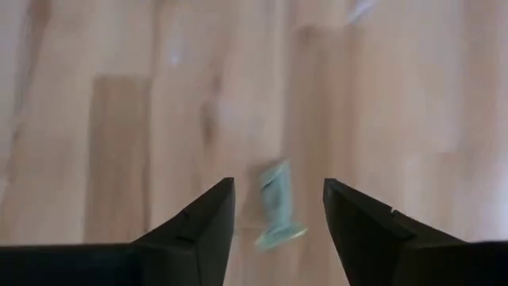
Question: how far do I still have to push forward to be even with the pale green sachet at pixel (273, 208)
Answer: Approximately 5.0 cm

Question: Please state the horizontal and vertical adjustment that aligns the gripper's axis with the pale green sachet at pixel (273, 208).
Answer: 0.1 cm left; 4.5 cm down

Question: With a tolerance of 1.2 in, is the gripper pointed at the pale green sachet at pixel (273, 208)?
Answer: No

